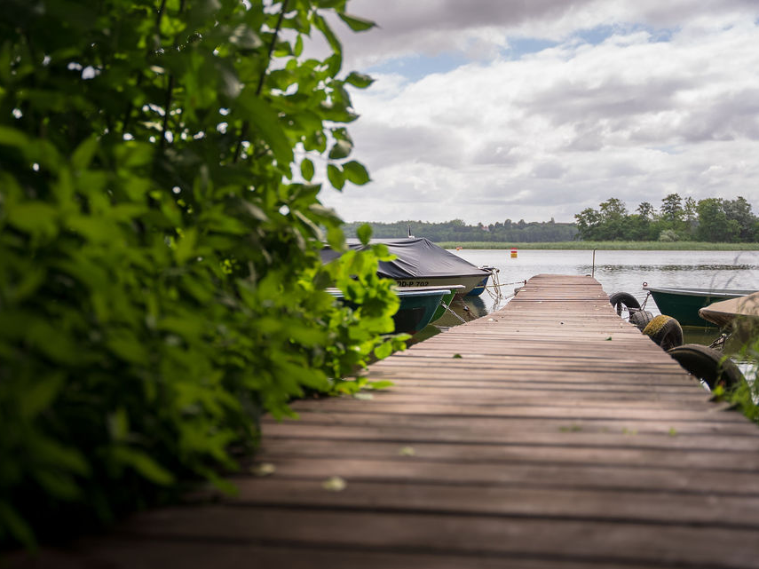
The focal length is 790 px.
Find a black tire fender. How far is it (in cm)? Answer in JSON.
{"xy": [707, 366], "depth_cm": 492.7}
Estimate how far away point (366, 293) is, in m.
3.762
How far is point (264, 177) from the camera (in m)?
3.440
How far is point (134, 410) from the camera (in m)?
2.966
